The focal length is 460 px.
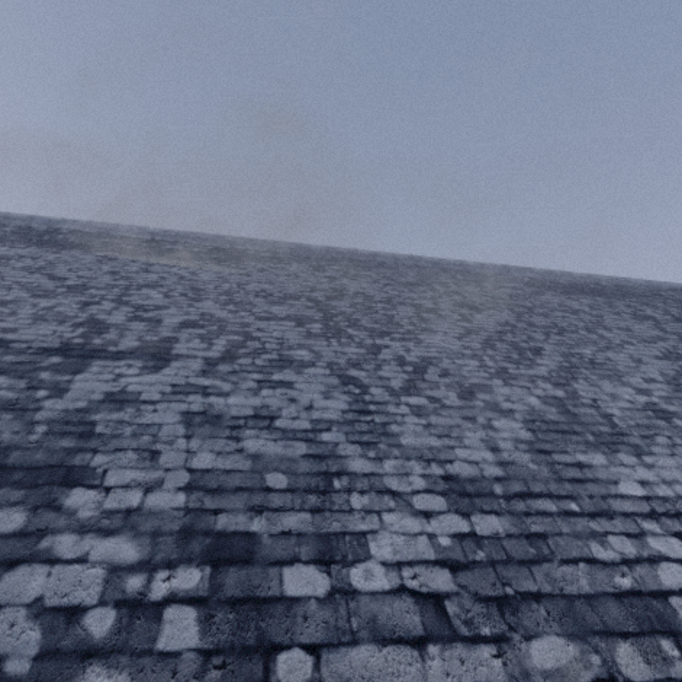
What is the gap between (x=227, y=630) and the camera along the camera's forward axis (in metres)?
3.28

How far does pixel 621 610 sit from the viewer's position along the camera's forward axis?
3925mm

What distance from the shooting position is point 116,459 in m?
4.39

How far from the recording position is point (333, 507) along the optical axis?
4332 mm

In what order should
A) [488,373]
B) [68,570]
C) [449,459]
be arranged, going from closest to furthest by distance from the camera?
[68,570] < [449,459] < [488,373]

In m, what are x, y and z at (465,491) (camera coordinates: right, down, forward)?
(1.24, 1.50, 4.78)

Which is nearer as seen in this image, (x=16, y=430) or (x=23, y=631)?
(x=23, y=631)

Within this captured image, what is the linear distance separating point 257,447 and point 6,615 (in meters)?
2.28

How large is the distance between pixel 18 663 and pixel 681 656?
4.58 metres

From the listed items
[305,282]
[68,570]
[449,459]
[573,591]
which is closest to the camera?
[68,570]

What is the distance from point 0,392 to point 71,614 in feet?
9.32

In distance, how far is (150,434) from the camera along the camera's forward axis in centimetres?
473

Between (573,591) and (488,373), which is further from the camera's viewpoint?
(488,373)

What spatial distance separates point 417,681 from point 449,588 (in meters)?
0.78

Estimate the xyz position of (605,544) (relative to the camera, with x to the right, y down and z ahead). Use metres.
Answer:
(2.47, 1.89, 4.49)

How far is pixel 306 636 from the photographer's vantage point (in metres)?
3.34

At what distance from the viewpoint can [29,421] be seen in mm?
4622

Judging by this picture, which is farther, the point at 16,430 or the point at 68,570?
the point at 16,430

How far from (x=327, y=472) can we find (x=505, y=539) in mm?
1738

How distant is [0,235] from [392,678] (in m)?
10.3

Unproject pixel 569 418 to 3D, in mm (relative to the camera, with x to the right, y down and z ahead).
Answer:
(2991, 1002, 6199)

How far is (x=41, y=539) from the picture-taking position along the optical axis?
3.61m

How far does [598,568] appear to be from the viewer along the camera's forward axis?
4249mm
